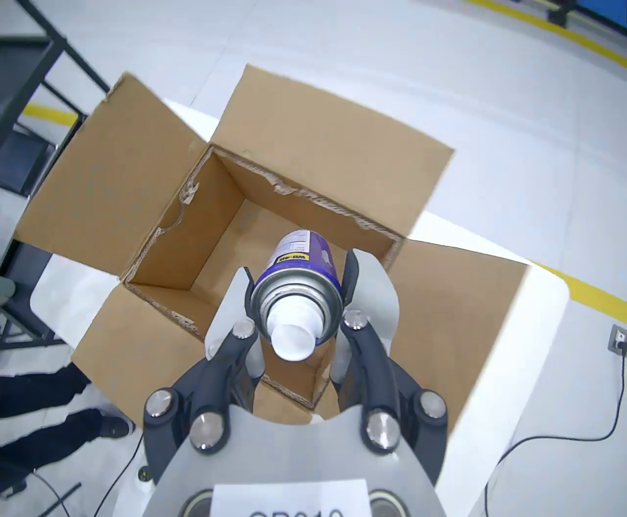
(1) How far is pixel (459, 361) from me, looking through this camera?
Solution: Around 18.4cm.
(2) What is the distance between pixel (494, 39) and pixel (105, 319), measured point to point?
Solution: roughly 212.5cm
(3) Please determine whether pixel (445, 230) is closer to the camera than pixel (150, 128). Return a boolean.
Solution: False
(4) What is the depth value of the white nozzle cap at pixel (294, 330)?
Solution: Roughly 8.6cm.
